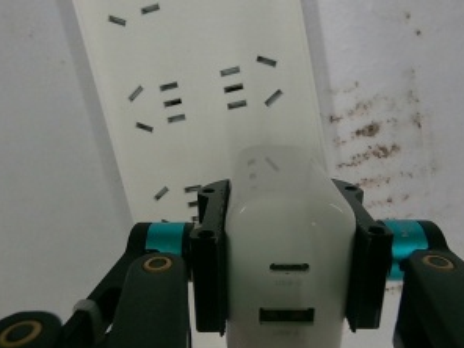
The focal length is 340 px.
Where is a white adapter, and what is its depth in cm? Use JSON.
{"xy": [290, 215], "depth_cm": 7.6}
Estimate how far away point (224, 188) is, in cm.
10.1
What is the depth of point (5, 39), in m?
0.17
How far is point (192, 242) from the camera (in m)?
0.07
